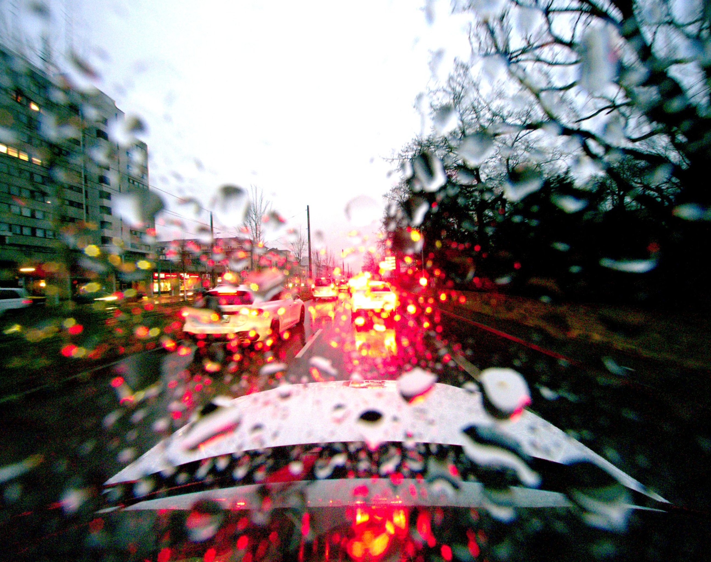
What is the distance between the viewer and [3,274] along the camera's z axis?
32157 millimetres

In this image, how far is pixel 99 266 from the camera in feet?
121

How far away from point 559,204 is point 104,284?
2415 inches

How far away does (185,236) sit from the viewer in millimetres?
25836

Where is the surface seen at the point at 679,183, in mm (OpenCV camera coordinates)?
(8779, -2607, 7314)

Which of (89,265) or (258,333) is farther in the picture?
(89,265)

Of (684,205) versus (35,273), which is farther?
(35,273)

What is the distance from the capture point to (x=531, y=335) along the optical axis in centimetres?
642

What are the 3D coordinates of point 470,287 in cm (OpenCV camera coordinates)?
(558, 39, 1347)

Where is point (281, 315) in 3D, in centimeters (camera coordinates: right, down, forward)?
(-204, 91, 687)

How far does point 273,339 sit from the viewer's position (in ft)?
18.4

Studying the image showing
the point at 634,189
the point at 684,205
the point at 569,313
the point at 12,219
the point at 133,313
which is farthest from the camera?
the point at 12,219

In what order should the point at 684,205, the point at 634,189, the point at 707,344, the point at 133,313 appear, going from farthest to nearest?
the point at 133,313 > the point at 684,205 > the point at 634,189 > the point at 707,344

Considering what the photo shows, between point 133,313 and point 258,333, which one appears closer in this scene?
point 258,333

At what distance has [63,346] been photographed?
649cm

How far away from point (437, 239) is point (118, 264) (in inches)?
1839

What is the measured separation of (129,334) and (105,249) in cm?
5566

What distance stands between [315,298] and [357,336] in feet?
35.8

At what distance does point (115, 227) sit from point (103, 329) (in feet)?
191

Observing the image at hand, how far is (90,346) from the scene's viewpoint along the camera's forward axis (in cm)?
576

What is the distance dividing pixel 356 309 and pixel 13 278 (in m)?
48.8

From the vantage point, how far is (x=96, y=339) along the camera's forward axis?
7335mm

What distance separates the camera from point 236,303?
17.5ft
